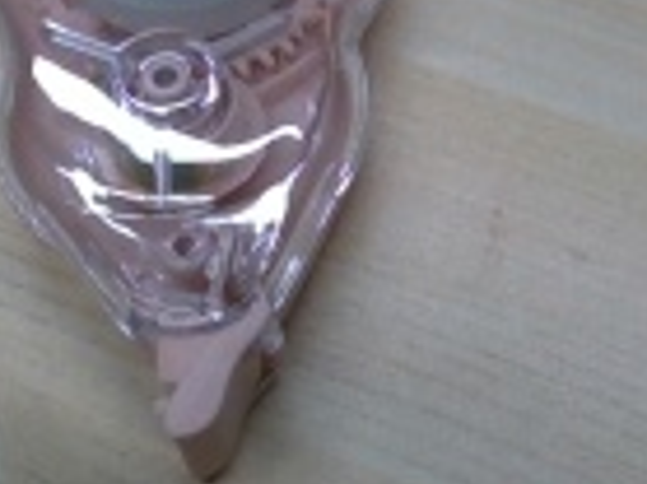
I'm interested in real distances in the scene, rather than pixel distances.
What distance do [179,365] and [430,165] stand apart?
0.140ft

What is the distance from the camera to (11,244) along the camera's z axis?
12.2cm

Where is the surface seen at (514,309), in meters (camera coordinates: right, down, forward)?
(0.022, 0.008, 0.114)

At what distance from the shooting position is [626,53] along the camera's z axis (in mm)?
132

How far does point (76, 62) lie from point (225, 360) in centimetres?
4.2

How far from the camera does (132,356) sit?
4.47 inches

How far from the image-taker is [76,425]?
0.110 meters

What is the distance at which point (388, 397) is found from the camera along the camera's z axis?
0.109 m

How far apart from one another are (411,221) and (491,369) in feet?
0.069

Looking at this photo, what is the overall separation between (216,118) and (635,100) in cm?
5.3

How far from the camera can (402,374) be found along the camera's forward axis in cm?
11.0

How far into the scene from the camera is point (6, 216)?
0.124m

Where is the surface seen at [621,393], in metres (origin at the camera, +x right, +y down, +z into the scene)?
(0.033, 0.017, 0.108)

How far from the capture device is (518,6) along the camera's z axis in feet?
0.450

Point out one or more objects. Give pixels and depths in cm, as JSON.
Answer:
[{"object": "pink correction-tape dispenser", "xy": [179, 81], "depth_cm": 11.7}]
